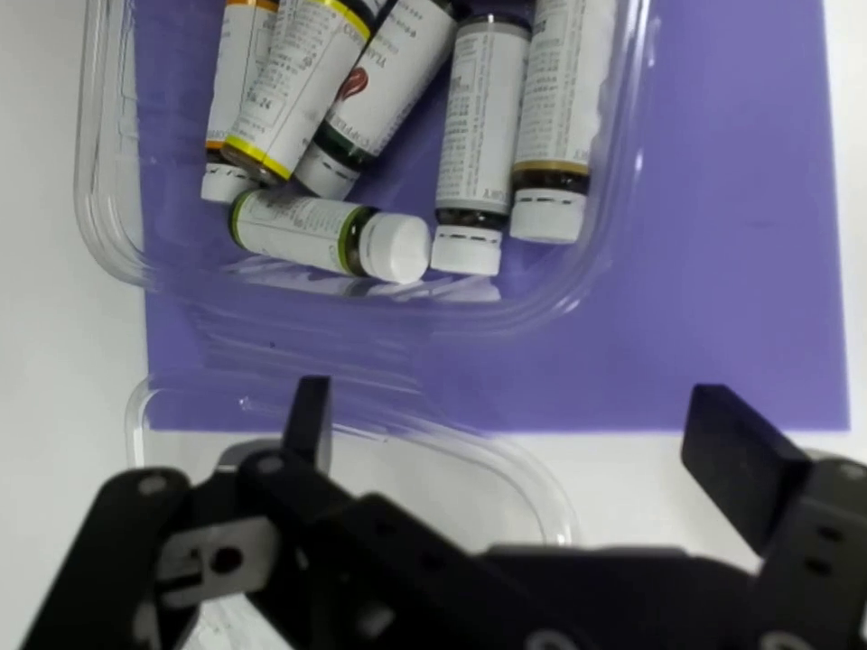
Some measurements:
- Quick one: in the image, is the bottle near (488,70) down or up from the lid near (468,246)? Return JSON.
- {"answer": "up"}
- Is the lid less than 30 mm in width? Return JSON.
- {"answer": true}
